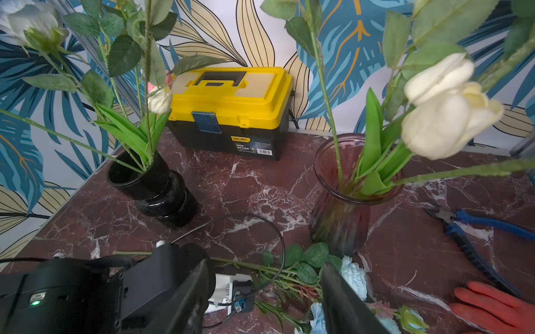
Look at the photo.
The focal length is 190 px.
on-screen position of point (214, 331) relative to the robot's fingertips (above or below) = below
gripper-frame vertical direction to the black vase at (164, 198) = down
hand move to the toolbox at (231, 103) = left by 7cm, up by 1cm, forward by 37cm
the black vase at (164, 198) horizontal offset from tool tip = left by 20cm
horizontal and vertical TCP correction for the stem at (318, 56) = right by 6cm, up by 10cm
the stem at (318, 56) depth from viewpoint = 22cm
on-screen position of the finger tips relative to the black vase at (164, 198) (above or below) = below
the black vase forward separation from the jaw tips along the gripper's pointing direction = 25cm
